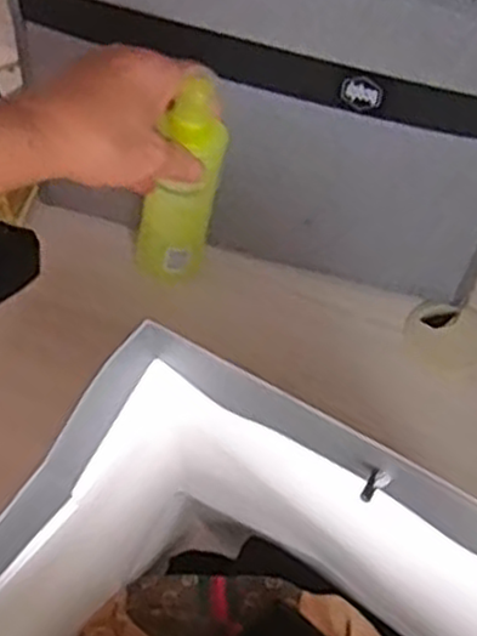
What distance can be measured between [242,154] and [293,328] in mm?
137

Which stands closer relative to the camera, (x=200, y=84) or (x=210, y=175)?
(x=200, y=84)

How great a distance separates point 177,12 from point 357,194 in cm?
15.7

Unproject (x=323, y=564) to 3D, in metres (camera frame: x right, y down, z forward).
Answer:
(0.047, 0.136, 0.488)

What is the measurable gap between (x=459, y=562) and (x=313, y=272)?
0.249m

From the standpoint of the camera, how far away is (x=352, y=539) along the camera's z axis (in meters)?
0.481

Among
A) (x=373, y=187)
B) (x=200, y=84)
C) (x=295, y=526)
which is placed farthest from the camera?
(x=373, y=187)

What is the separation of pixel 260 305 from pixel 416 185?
160 mm

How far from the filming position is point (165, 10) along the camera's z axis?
492 millimetres

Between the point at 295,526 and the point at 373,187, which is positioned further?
the point at 373,187

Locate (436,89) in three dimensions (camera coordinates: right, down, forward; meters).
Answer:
(0.106, -0.123, 0.472)

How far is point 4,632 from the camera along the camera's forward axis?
361 mm

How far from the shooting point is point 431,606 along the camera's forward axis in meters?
0.463

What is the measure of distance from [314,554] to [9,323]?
0.269 m

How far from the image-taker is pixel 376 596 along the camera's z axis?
1.555ft

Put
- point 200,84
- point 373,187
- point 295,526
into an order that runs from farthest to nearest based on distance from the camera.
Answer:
point 373,187, point 295,526, point 200,84

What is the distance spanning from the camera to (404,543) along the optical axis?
47.3cm

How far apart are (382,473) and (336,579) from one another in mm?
184

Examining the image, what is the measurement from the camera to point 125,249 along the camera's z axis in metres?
0.645

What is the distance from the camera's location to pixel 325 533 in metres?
0.485

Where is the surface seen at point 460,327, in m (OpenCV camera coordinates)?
(0.155, 0.006, 0.618)

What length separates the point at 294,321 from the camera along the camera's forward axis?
2.069 ft
